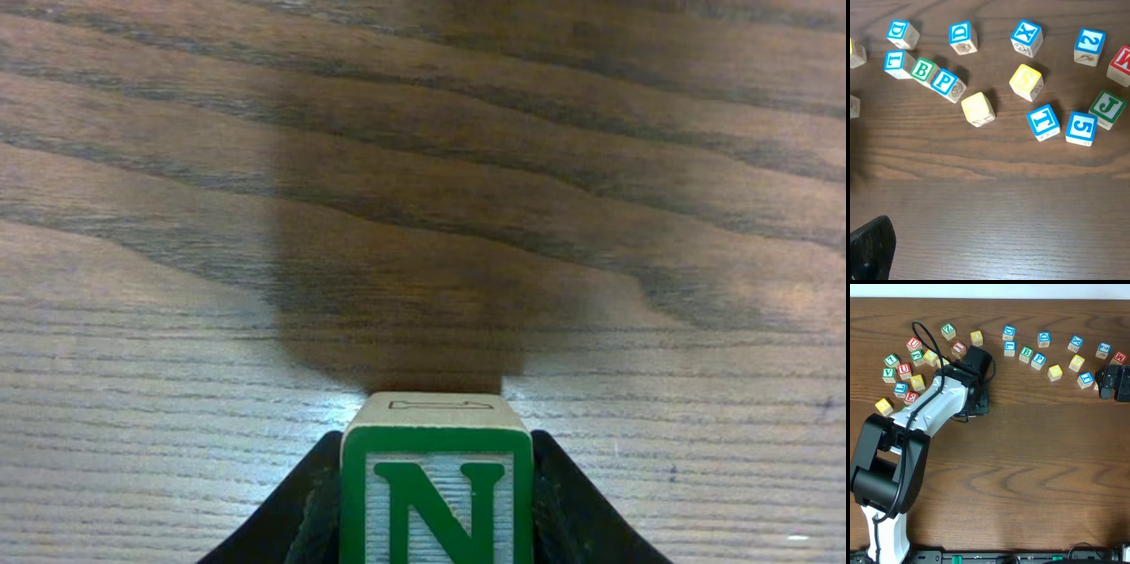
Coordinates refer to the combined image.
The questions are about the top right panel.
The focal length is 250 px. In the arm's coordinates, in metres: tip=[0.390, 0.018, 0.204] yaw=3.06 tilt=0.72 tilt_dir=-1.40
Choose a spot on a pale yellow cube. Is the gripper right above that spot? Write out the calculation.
Pale yellow cube: pixel (978, 107)
Going straight down, the gripper lands at: (1053, 214)
Error right in the picture ≈ -0.084 m
Error up in the picture ≈ 0.126 m
Picture right, in the arm's axes = (cos(yaw), sin(yaw)) = (cos(3.06), sin(3.06)) = (-0.997, 0.082)
Picture up, in the arm's axes = (-sin(yaw), cos(yaw)) = (-0.082, -0.997)
Move = error right · picture right + error up · picture up = -0.084 · (-0.997, 0.082) + 0.126 · (-0.082, -0.997) = (0.073, -0.133) m
Goal = tip + move = (0.390, 0.018) + (0.073, -0.133) = (0.463, -0.115) m
Length of the move = √(0.073² + (-0.133)²) = 0.152 m
Lined up (within 0.02 m)? 0.152 ≥ 0.02, so no
